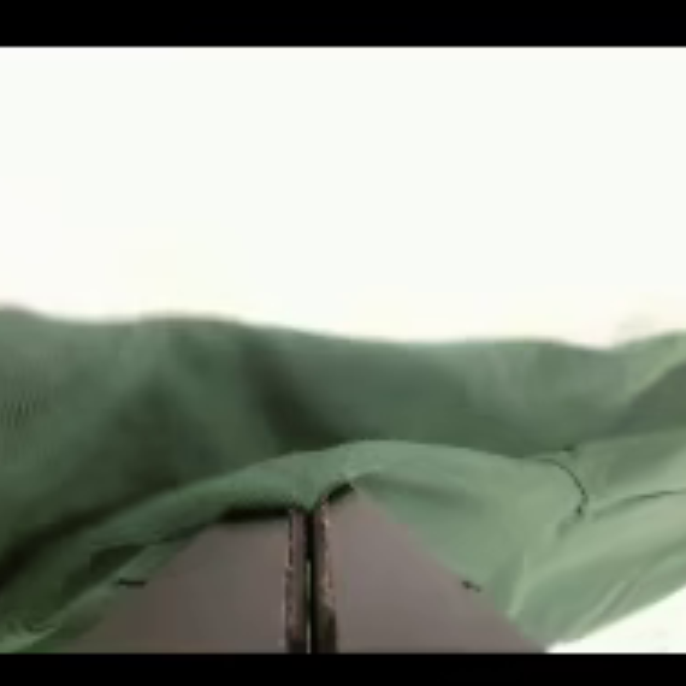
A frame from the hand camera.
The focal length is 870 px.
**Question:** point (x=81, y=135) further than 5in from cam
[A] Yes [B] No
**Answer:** [A]

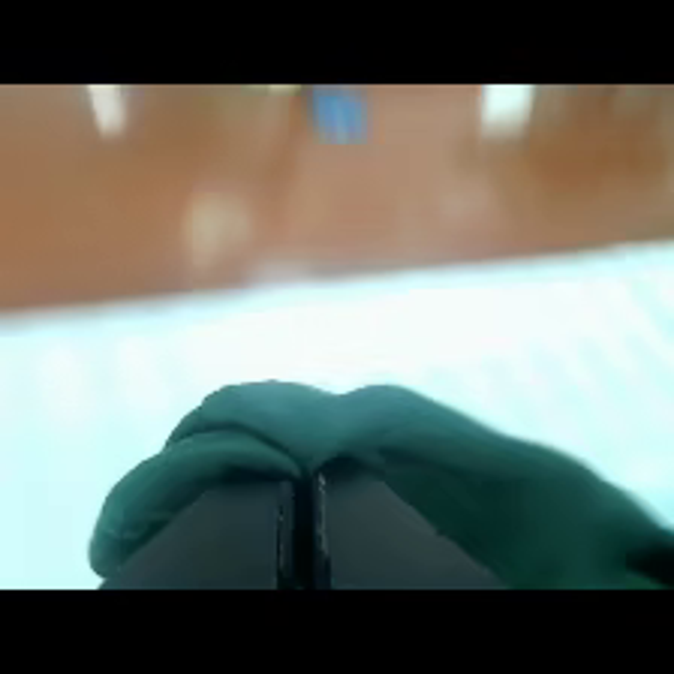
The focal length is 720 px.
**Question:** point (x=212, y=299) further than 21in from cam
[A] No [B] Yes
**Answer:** [B]

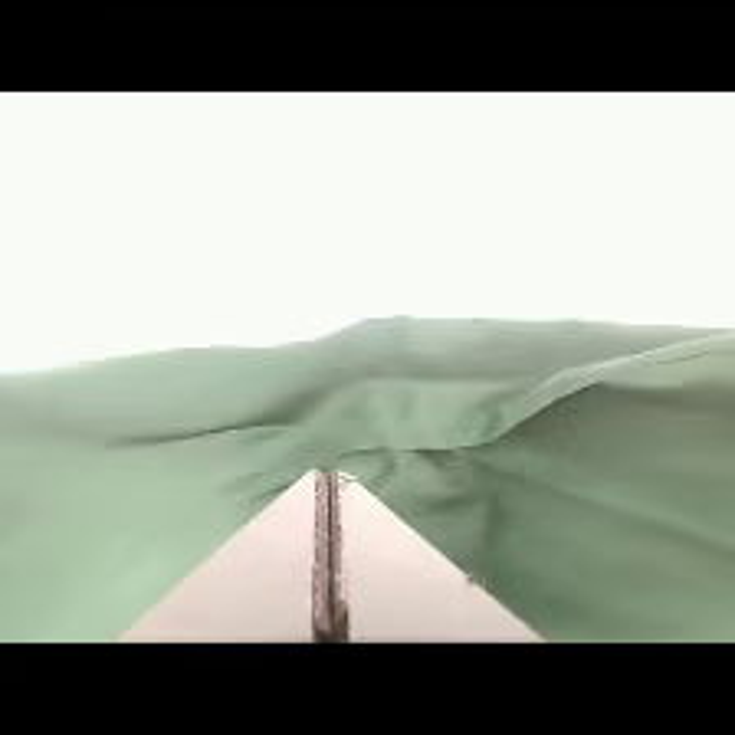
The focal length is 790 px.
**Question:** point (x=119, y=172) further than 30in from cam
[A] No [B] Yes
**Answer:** [A]

